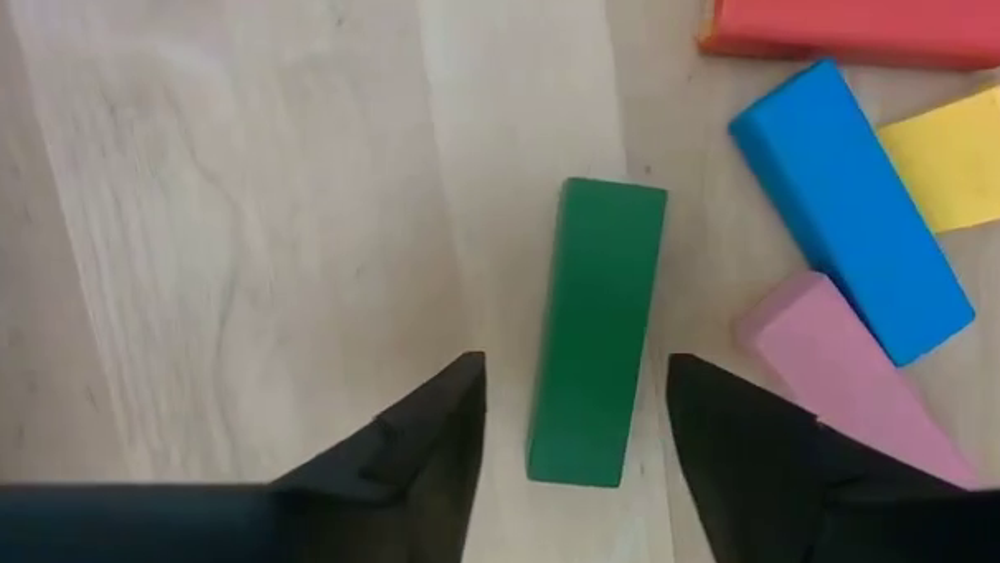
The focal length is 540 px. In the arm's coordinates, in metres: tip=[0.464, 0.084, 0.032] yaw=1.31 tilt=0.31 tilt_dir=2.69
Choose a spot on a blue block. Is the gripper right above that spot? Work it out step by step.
Blue block: pixel (802, 132)
Going straight down, the gripper lands at: (573, 375)
Offset right in the image ≈ 0.055 m
Offset up in the image ≈ 0.055 m
Image right, in the arm's axes = (cos(yaw), sin(yaw)) = (cos(1.31), sin(1.31)) = (0.258, 0.966)
Image up, in the arm's axes = (-sin(yaw), cos(yaw)) = (-0.966, 0.258)
Move = offset right × image right + offset up × image up = 0.055 × (0.258, 0.966) + 0.055 × (-0.966, 0.258) = (-0.039, 0.067) m
Target = tip + move = (0.464, 0.084) + (-0.039, 0.067) = (0.425, 0.151) m
Distance to move = √((-0.039)² + 0.067²) = 0.078 m
Lined up (within 0.02 m)? 0.078 ≥ 0.02, so no
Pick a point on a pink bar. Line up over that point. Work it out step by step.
Pink bar: pixel (802, 331)
Going straight down, the gripper lands at: (573, 375)
Offset right in the image ≈ 0.058 m
Offset up in the image ≈ 0.008 m
Image right, in the arm's axes = (cos(yaw), sin(yaw)) = (cos(1.31), sin(1.31)) = (0.258, 0.966)
Image up, in the arm's axes = (-sin(yaw), cos(yaw)) = (-0.966, 0.258)
Move = offset right × image right + offset up × image up = 0.058 × (0.258, 0.966) + 0.008 × (-0.966, 0.258) = (0.007, 0.058) m
Target = tip + move = (0.464, 0.084) + (0.007, 0.058) = (0.471, 0.142) m
Distance to move = √(0.007² + 0.058²) = 0.058 m
Lined up already (within 0.02 m)? 0.058 ≥ 0.02, so no
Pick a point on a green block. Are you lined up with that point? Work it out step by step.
Green block: pixel (613, 213)
Going straight down, the gripper lands at: (573, 375)
Offset right in the image ≈ 0.009 m
Offset up in the image ≈ 0.036 m
Image right, in the arm's axes = (cos(yaw), sin(yaw)) = (cos(1.31), sin(1.31)) = (0.258, 0.966)
Image up, in the arm's axes = (-sin(yaw), cos(yaw)) = (-0.966, 0.258)
Move = offset right × image right + offset up × image up = 0.009 × (0.258, 0.966) + 0.036 × (-0.966, 0.258) = (-0.032, 0.018) m
Target = tip + move = (0.464, 0.084) + (-0.032, 0.018) = (0.432, 0.102) m
Distance to move = √((-0.032)² + 0.018²) = 0.037 m
Lined up (within 0.02 m)? 0.037 ≥ 0.02, so no
